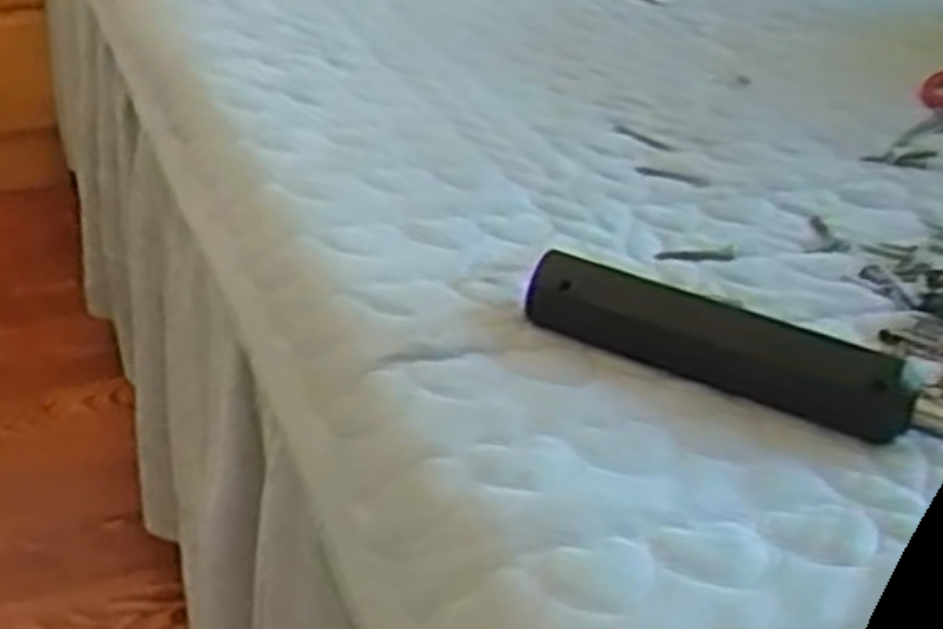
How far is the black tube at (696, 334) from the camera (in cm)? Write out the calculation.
Opposite edges: (526, 287), (914, 408)
Actual size ≈ 17.4 cm
Size in the image = √((914 − 526)² + (408 − 287)²) = 406 px
Focal length ≈ 1190 px
Distance = focal length × actual size / size in the image = 1190 × 17.4 / 406 = 51.0 cm
